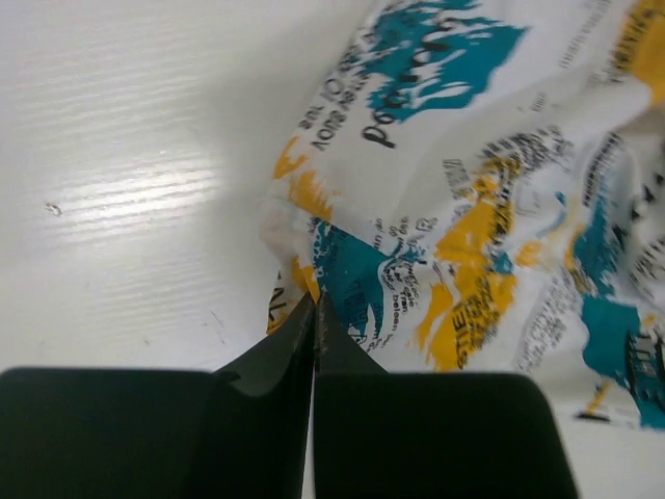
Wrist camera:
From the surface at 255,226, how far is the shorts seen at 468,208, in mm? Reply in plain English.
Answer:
It's about 116 millimeters.
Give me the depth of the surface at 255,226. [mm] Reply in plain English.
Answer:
223 millimeters, roughly.
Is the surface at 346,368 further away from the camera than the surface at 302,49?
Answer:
No.
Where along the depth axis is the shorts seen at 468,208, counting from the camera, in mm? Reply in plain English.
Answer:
Depth: 219 millimeters.
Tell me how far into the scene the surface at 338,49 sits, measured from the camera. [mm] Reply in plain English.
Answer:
Depth: 212 millimeters.
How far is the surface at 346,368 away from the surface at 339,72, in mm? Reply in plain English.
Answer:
Roughly 174 millimeters.
